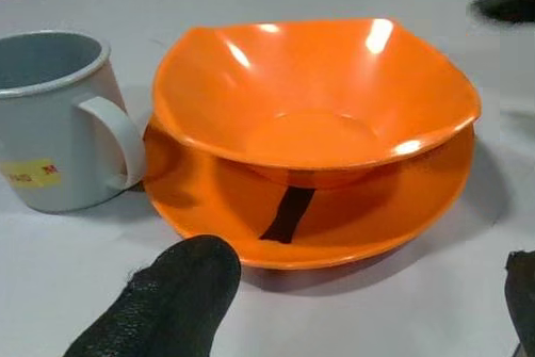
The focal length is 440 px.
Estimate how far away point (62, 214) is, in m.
0.268
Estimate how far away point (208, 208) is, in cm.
25.8
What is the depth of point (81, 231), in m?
0.257
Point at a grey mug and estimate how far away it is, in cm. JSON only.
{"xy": [53, 117], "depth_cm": 22.3}
